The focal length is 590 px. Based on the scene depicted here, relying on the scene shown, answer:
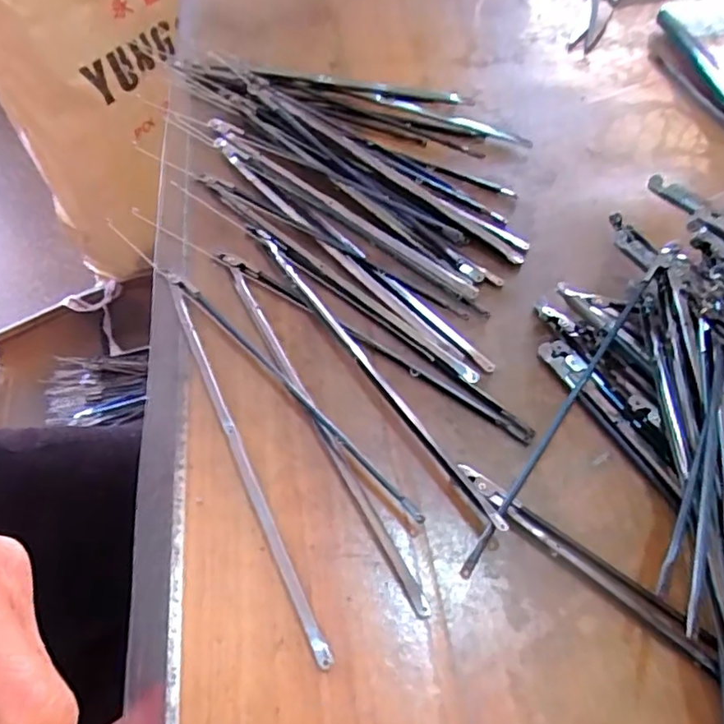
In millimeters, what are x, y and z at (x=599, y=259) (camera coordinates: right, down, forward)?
(120, -52, 299)

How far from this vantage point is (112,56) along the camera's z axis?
73.4 cm

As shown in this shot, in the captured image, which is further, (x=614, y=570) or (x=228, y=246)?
(x=228, y=246)

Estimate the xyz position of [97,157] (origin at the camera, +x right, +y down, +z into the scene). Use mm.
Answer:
(-327, -253, 734)

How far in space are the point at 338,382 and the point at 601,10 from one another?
1.288ft

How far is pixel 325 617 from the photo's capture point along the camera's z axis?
202mm

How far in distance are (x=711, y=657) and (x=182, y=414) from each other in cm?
20.8

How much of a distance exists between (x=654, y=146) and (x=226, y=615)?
0.349m

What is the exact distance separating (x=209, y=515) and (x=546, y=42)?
0.393 m

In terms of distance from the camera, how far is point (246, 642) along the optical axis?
7.71 inches

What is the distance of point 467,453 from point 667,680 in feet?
0.321

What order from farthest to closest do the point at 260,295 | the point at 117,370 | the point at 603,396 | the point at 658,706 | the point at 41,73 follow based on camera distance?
the point at 117,370 → the point at 41,73 → the point at 260,295 → the point at 603,396 → the point at 658,706

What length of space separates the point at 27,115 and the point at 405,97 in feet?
1.905

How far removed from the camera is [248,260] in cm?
29.1

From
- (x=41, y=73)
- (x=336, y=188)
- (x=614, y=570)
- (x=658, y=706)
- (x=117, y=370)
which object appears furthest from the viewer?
(x=117, y=370)

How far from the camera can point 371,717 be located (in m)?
0.185

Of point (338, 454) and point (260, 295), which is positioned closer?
point (338, 454)

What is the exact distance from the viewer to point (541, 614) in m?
0.203

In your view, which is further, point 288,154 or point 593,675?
point 288,154

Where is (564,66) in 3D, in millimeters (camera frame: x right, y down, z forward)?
(138, -202, 407)

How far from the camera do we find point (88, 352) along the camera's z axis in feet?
3.218

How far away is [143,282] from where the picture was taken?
938 millimetres

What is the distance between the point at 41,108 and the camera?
0.707m
